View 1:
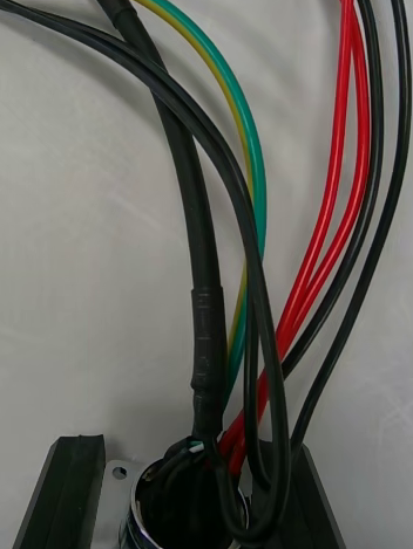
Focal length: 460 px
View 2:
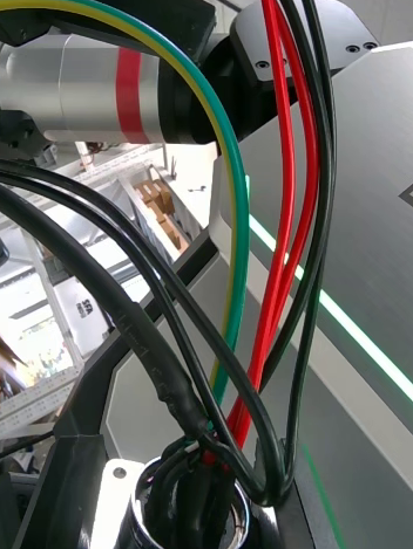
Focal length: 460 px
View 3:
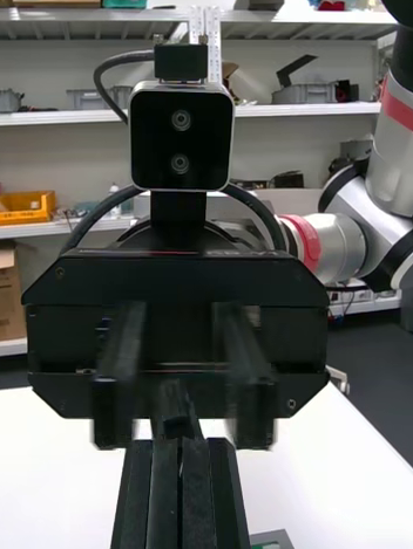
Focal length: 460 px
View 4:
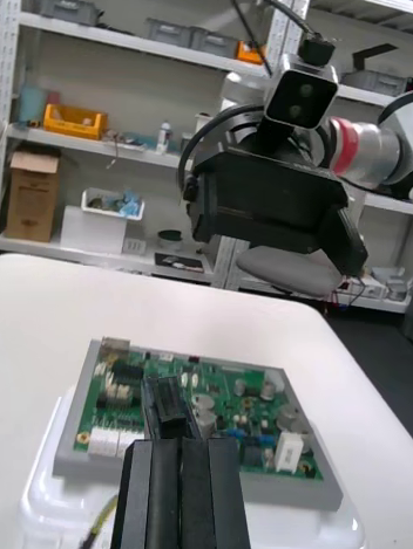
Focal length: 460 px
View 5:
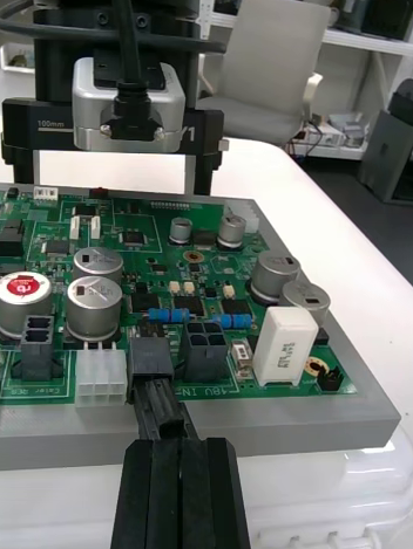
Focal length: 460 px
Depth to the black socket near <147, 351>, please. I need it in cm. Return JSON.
{"value_cm": 13.3}

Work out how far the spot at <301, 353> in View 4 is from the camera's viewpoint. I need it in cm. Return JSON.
{"value_cm": 87.7}

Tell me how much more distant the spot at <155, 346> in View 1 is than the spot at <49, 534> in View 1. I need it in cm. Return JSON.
{"value_cm": 3.1}

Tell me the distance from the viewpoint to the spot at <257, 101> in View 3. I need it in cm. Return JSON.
{"value_cm": 321.3}

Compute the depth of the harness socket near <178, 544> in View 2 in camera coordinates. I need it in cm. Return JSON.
{"value_cm": 8.8}

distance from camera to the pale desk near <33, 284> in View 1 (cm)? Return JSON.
{"value_cm": 10.2}

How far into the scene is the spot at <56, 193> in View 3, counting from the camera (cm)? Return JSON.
{"value_cm": 311.1}

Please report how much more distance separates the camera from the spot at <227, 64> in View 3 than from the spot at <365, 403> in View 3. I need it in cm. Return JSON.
{"value_cm": 65.9}

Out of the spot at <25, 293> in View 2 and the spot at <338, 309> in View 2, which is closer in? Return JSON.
{"value": "spot at <338, 309> in View 2"}

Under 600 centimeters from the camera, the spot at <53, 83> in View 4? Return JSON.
{"value": true}

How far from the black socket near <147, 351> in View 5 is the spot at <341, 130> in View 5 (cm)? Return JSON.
{"value_cm": 330.1}

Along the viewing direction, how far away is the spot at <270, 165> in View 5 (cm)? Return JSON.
{"value_cm": 79.6}

